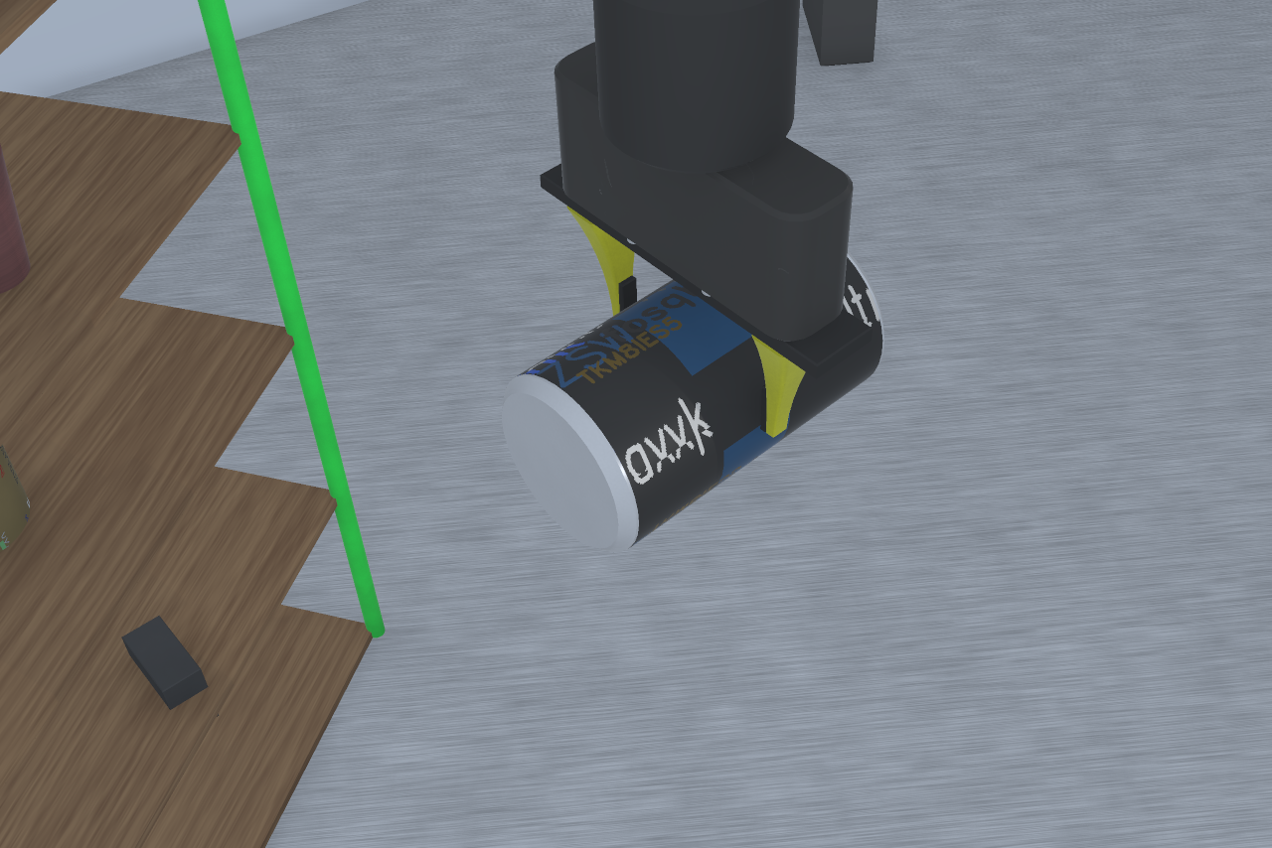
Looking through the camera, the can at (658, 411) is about 0.49 m away.
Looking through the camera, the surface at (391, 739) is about 1.46 m away.
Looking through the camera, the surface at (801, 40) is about 2.26 m away.
